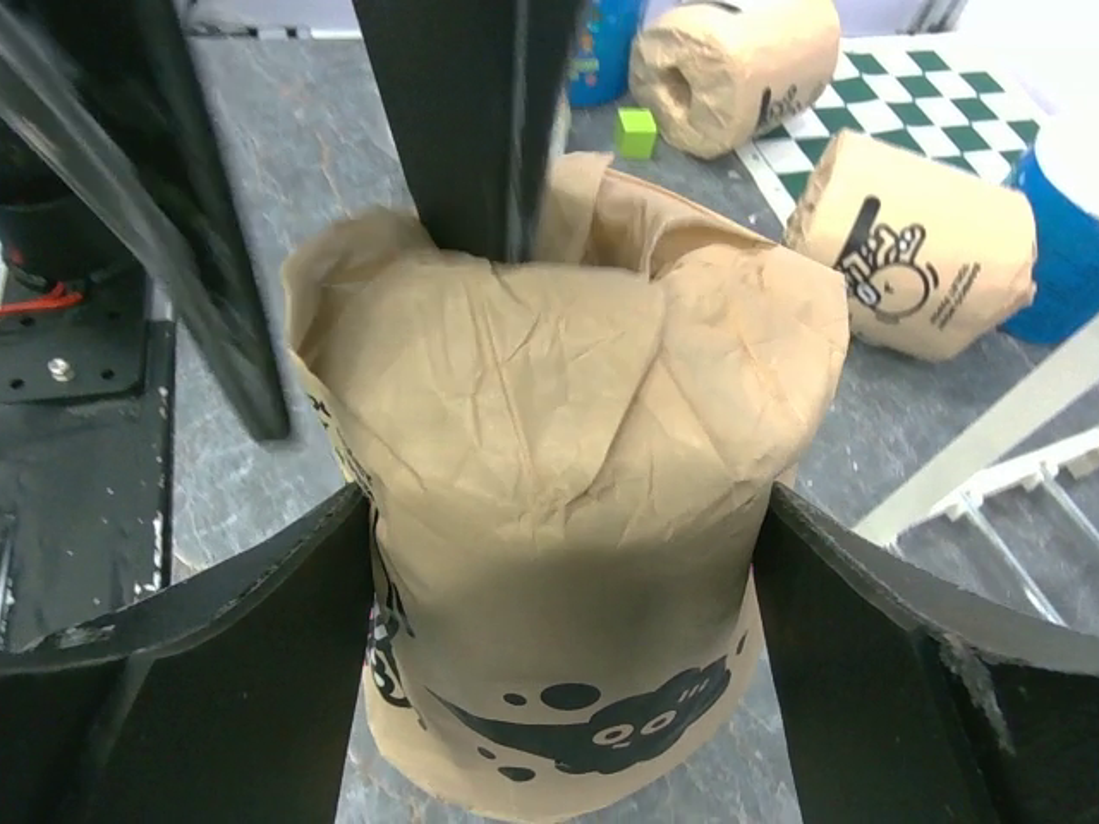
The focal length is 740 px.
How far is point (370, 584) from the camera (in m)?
0.13
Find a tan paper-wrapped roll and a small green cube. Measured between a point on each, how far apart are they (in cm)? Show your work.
Tan paper-wrapped roll: at (732, 59), depth ≈ 48.1 cm
Small green cube: at (636, 129), depth ≈ 52.8 cm
Gap in the image plane ≈ 6.5 cm
Depth gap = 52.8 - 48.1 = 4.7 cm
Distance = √(gap in the image plane² + depth gap²) = √(6.5² + 4.7²) = 8.0 cm
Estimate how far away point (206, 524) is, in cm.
34.9
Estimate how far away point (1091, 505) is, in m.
0.43
